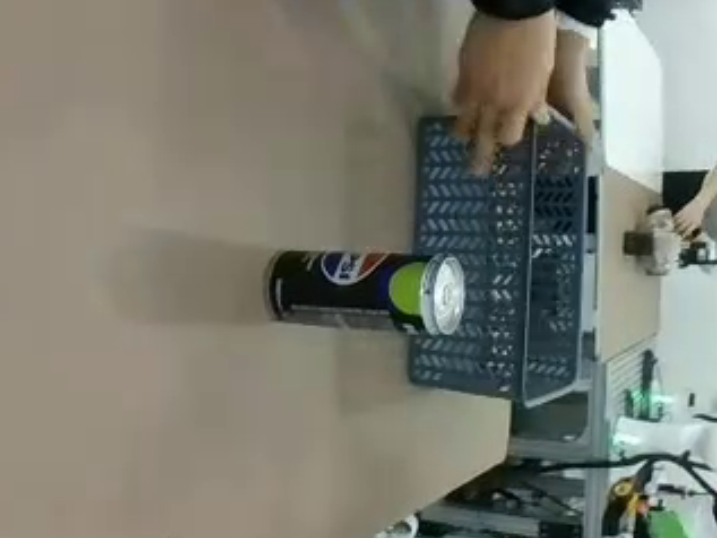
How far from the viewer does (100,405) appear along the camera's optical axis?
1.517ft

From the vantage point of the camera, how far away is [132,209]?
48.4 centimetres

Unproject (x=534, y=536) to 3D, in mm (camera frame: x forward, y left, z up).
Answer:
(2783, -633, -961)

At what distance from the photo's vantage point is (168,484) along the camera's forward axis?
20.25 inches

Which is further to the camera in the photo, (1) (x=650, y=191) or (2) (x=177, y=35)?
(1) (x=650, y=191)

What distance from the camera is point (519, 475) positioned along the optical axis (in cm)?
303.8

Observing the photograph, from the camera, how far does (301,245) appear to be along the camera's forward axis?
647mm

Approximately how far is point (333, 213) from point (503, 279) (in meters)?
0.177

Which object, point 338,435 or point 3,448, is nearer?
point 3,448

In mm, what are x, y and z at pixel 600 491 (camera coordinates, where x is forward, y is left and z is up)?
(2603, -816, -747)

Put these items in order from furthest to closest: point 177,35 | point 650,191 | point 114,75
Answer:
point 650,191
point 177,35
point 114,75

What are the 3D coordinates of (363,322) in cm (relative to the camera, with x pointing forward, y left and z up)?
(58.2, -0.3, -3.8)

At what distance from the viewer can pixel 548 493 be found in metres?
2.918

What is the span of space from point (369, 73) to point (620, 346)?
2.152 m

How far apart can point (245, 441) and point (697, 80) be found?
4.611m

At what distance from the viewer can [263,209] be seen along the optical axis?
0.602m

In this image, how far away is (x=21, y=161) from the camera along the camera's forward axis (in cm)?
40.8

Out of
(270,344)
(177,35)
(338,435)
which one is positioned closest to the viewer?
(177,35)

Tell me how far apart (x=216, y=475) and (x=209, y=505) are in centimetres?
2.1

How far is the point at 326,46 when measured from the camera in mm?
670

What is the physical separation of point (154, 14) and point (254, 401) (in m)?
0.284

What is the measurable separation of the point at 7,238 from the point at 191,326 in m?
0.159
